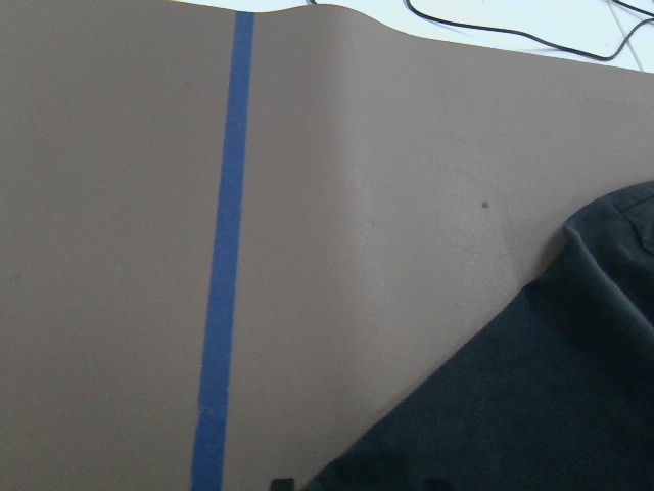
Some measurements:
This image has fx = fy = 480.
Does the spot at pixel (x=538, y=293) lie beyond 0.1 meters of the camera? yep
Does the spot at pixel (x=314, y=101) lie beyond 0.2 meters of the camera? yep
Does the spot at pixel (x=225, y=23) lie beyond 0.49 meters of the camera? nope
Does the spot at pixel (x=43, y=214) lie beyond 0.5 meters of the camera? nope
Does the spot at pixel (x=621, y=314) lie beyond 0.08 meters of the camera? yep
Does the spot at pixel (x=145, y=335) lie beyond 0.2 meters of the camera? nope
